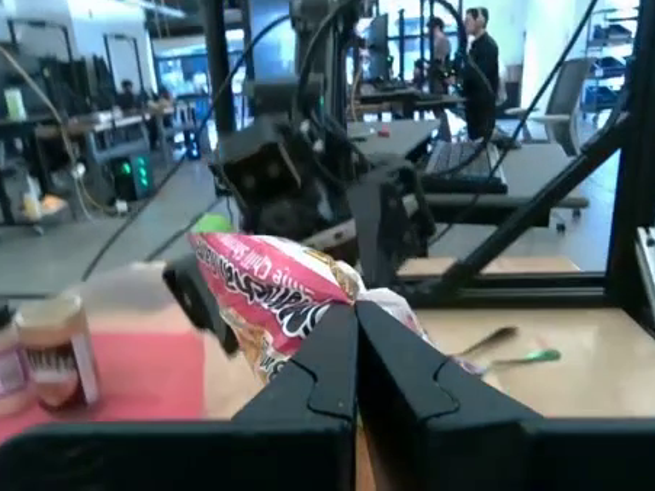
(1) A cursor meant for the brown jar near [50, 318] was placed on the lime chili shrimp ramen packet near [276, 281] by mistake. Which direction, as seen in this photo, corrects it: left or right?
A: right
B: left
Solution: B: left
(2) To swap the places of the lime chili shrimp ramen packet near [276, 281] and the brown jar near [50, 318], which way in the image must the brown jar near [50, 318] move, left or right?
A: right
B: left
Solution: A: right
